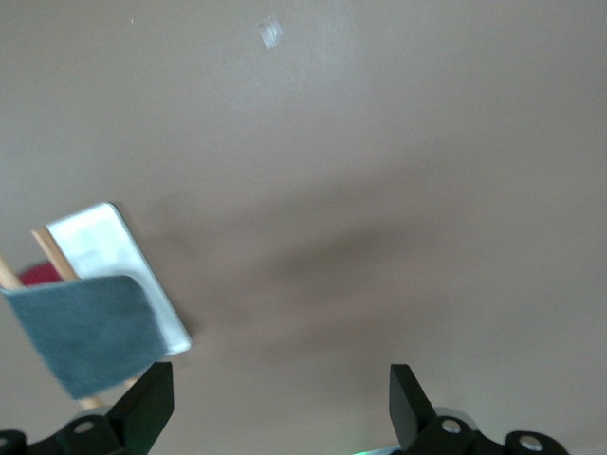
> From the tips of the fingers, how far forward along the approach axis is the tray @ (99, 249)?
13.6 in in the pointing direction.
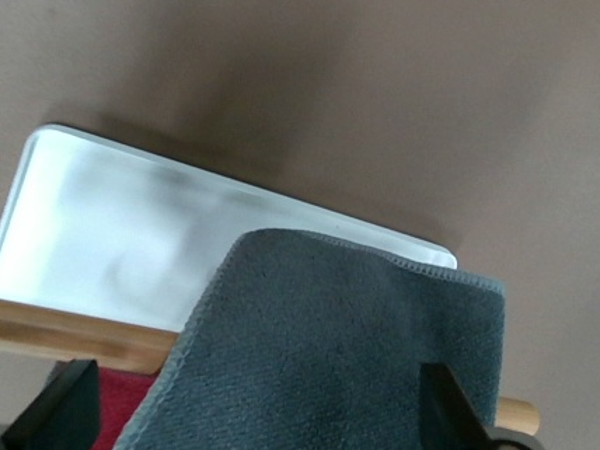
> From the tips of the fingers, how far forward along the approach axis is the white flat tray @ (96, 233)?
3.9 in in the pointing direction.
